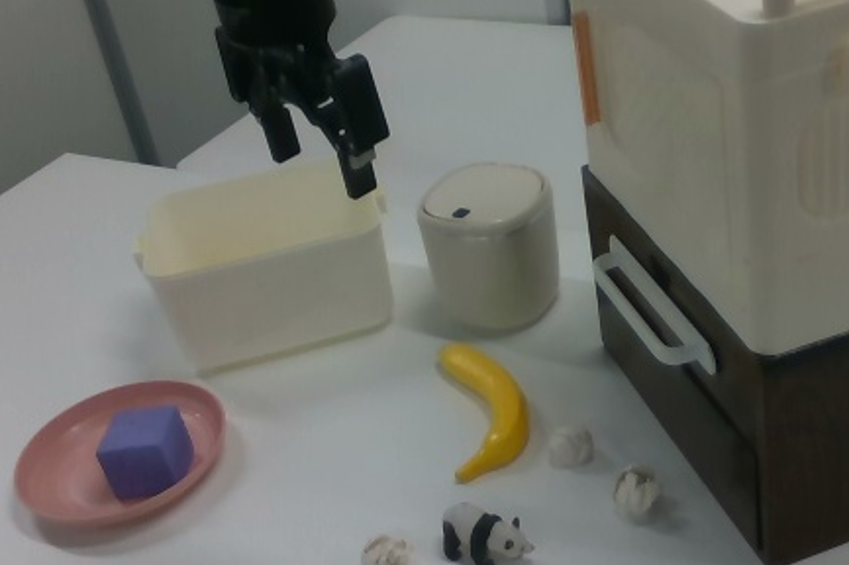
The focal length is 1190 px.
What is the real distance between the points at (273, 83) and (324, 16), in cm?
7.3
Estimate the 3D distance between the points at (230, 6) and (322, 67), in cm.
6.7
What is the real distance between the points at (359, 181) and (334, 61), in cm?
8.5
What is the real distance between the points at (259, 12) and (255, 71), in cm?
6.9
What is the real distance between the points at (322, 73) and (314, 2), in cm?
4.5
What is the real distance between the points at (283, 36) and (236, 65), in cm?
10.2
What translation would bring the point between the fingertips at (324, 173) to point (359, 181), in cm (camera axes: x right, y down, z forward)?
3.2, 1.0, -4.7
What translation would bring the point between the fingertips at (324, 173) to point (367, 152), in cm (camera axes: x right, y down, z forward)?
3.8, -1.0, -5.2
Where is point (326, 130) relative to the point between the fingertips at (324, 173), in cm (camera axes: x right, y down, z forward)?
1.2, -2.3, -6.2
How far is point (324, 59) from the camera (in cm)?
77.3
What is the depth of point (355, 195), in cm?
81.7
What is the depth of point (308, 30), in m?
0.760
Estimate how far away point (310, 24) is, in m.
0.759
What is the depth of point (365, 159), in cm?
80.5
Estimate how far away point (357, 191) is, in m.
0.816
